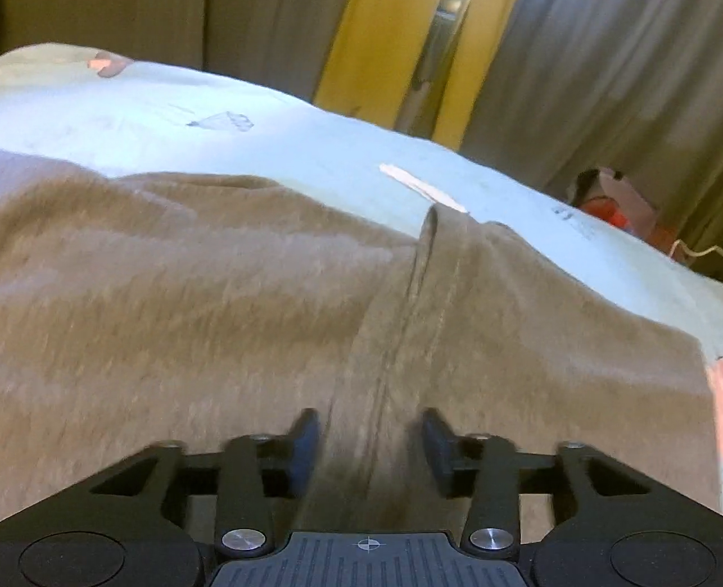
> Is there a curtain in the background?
Yes, there is.
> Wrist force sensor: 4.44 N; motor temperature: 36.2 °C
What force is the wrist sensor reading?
4.44 N
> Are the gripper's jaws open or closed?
They're open.
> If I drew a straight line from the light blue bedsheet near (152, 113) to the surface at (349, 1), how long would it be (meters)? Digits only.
0.774
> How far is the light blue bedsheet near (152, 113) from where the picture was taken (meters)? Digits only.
0.350
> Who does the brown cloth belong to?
The photo can't tell me who owns the brown cloth.
